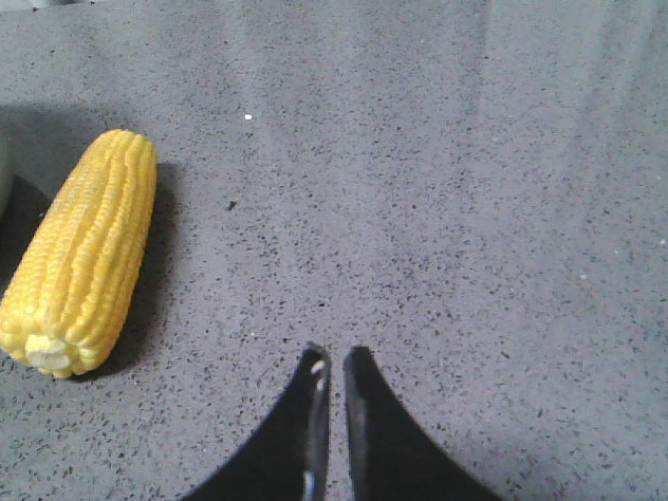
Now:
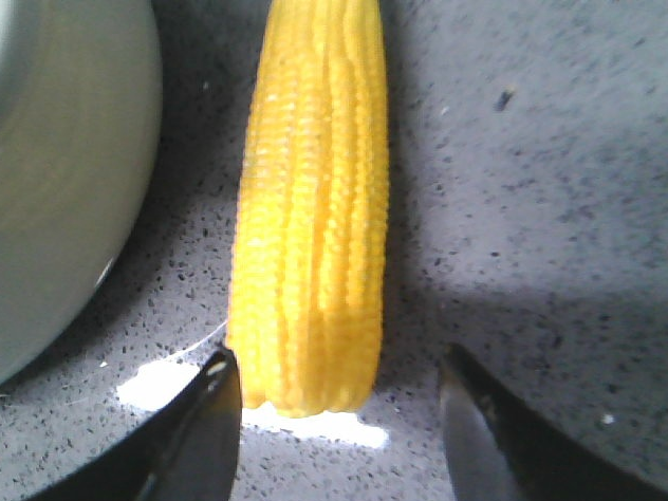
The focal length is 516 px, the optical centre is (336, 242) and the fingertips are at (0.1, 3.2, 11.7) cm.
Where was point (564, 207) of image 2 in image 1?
[262, 250]
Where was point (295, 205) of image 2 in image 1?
[70, 218]
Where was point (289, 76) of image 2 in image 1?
[84, 168]
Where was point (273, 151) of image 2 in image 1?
[64, 199]
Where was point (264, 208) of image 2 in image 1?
[50, 222]
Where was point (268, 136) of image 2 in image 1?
[63, 194]
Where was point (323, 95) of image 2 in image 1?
[103, 174]
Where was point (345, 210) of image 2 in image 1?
[104, 224]
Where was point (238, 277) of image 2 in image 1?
[22, 260]
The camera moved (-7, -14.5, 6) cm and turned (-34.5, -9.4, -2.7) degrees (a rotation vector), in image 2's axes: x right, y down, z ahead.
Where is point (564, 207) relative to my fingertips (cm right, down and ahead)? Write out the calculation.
Match in image 1: (262, 250)
Lens distortion: small
Corrected for the turn = (262, 250) rotated by (34.5, 9.4, 2.7) degrees = (352, -102)
Disparity in y = -102 - 207 = -309 px
Pixels from centre = -102 - 242 = -344 px
Depth = (focal length · move down - pixels from centre · move ahead) / disparity = (516 · (-14.5) - (-344) · 6) / (-309) = (-7482 - (-2064)) / (-309) = -5418 / (-309) = 17.5 cm
Right of the camera = (x - centre x) · depth / focal length = (564 - 336) · 17.5 / 516 = 7.7 cm
Down from the camera = (y - centre y) · depth / focal length = (207 - 242) · 17.5 / 516 = -1.2 cm
Offset = (right, down, depth) - fingertips = (7.7, -1.2, 17.5) - (0.1, 3.2, 11.7) = (7.6, -4.4, 5.8) cm
If I closed now, would that point be between the fingertips? no
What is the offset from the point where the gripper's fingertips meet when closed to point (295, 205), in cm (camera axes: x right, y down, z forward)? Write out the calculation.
Match in image 1: (70, 218)
Lens distortion: small
Corrected for the turn = (70, 218) rotated by (34.5, 9.4, 2.7) degrees = (131, -147)
Disparity in y = -147 - 205 = -352 px
Pixels from centre = -147 - 242 = -389 px
Depth = (focal length · move down - pixels from centre · move ahead) / disparity = (516 · (-14.5) - (-389) · 6) / (-352) = (-7482 - (-2334)) / (-352) = -5148 / (-352) = 14.6 cm
Right of the camera = (x - centre x) · depth / focal length = (295 - 336) · 14.6 / 516 = -1.2 cm
Down from the camera = (y - centre y) · depth / focal length = (205 - 242) · 14.6 / 516 = -1.0 cm
Offset = (right, down, depth) - fingertips = (-1.2, -1.0, 14.6) - (0.1, 3.2, 11.7) = (-1.3, -4.2, 2.9) cm
If I closed now, would that point be between the fingertips? no
